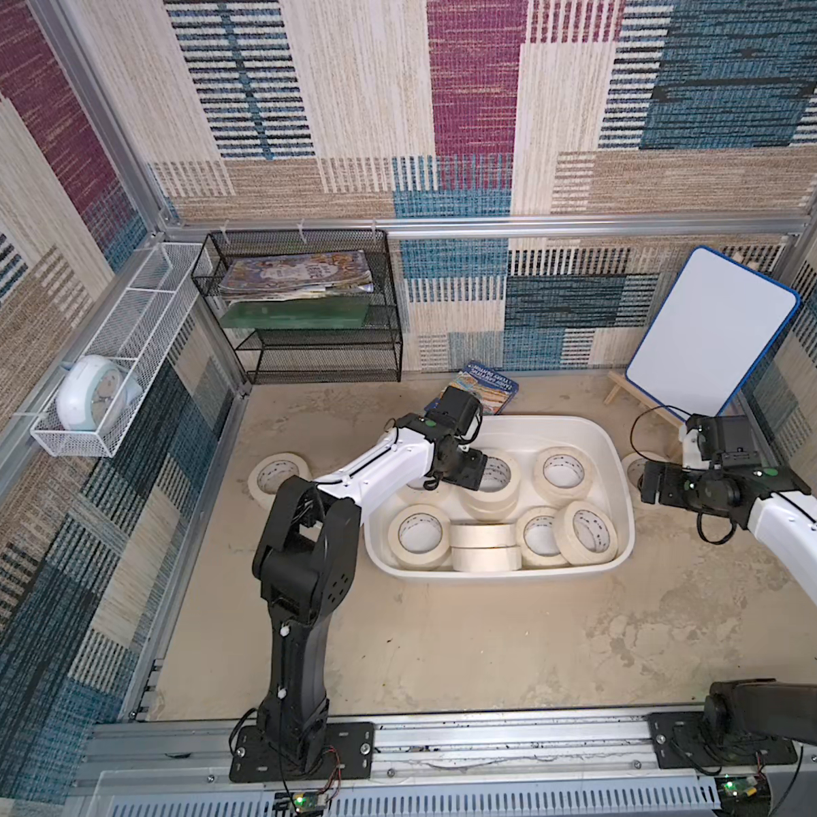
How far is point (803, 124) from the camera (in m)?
0.861
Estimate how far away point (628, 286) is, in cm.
111.0
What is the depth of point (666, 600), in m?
0.892
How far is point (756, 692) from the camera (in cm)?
61.1
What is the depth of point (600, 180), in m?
0.924
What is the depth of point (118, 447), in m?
0.681
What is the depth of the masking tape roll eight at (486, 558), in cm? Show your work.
Actual size ≈ 11.7 cm
Endpoints: (451, 558), (522, 558)
Size in the image = 522 - 451 = 71 px
Focal length ≈ 520 px
Distance from the camera = focal length × actual size / size in the image = 520 × 11.7 / 71 = 85.7 cm
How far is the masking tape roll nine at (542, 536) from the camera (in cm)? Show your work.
Actual size ≈ 11.3 cm
Endpoints: (542, 506), (542, 566)
Size in the image = 566 - 506 = 60 px
Distance from the camera = focal length × actual size / size in the image = 520 × 11.3 / 60 = 97.9 cm
